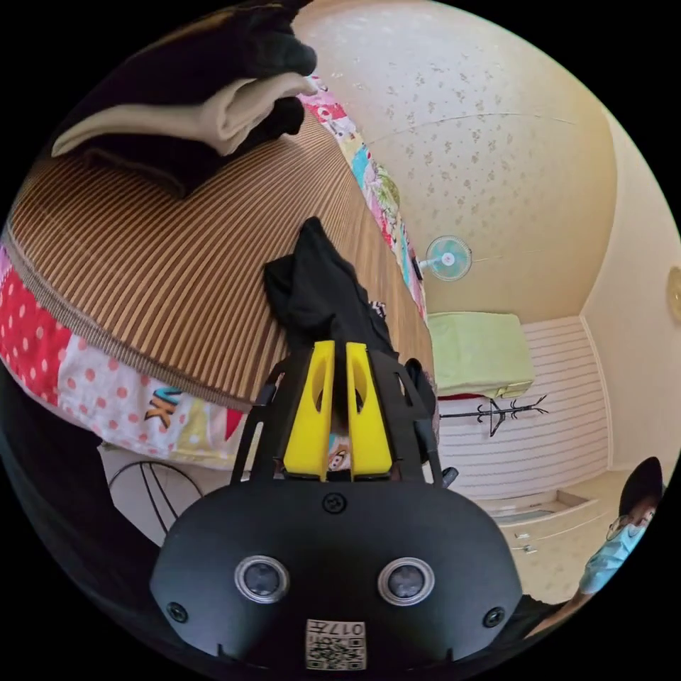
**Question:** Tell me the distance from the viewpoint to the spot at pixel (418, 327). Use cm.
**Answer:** About 127.2 centimeters from the camera.

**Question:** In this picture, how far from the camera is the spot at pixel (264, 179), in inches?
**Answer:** I'd say 10.4 inches.

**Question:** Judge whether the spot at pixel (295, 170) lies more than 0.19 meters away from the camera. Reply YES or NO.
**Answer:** YES

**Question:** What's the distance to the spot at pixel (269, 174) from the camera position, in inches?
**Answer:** About 10.8 inches from the camera.

